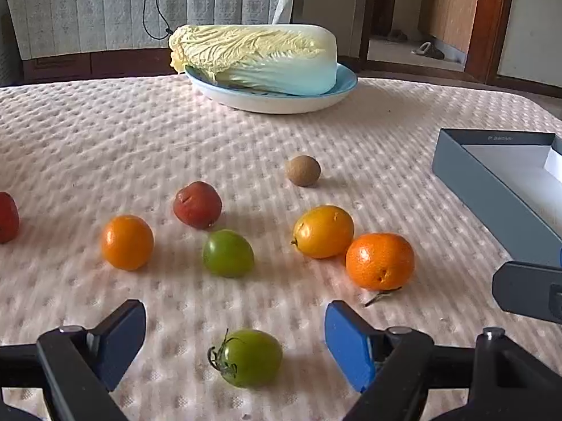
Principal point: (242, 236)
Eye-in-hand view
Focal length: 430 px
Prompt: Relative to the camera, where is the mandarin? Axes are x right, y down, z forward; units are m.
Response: (0.078, 0.027, 0.217)

